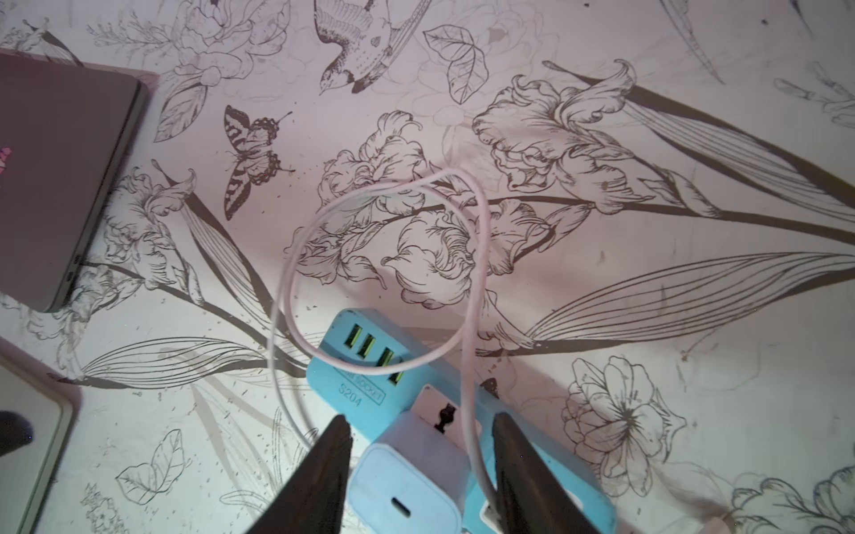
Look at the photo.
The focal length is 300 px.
**How far to go forward till I'm level with the blue power strip seen at <352, 379>?
(A) 12 cm (B) 6 cm**
(B)

**Is the pointing axis of your fingers within 4 cm of the white laptop charger seen at <411, 471>?
(A) Yes (B) No**
(A)

**To get my fingers lined up with the blue power strip seen at <352, 379>, which way and how far do I move sideways?
(A) left: 4 cm (B) right: 4 cm**
(A)

**Give the depth of the white laptop charger seen at <411, 471> relative to the camera.
(A) 11 cm (B) 23 cm**
(A)

